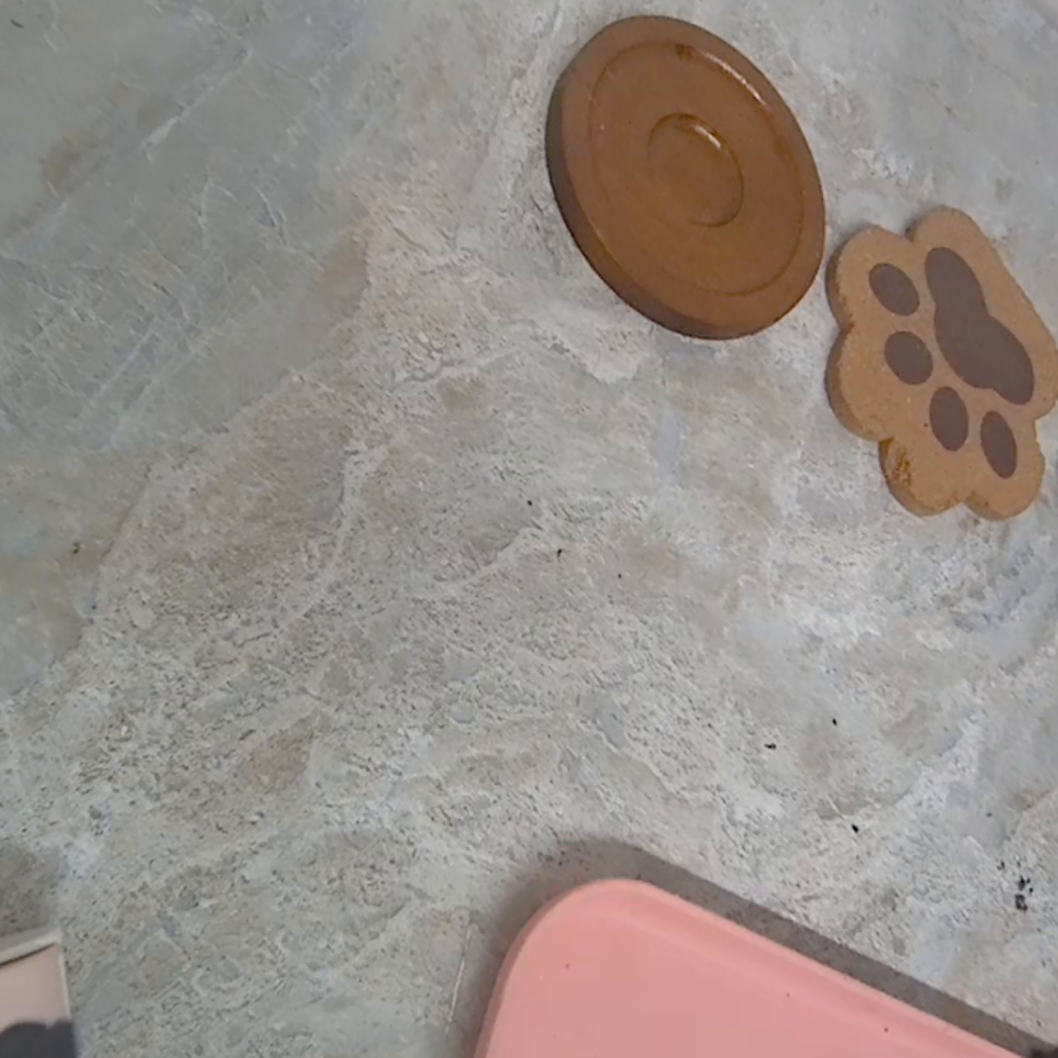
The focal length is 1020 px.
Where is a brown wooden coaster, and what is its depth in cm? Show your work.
Pixel: (685, 178)
Edges: (591, 39), (778, 319)
Size in pixels = sqrt((778 - 591)^2 + (319 - 39)^2) = 337 px
Real size ≈ 10.9 cm
Distance from the camera = focal length * real size / size in pixels = 1020 * 10.9 / 337 = 33.0 cm
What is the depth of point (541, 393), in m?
0.31
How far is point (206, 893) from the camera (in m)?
0.23
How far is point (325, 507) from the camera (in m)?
0.27
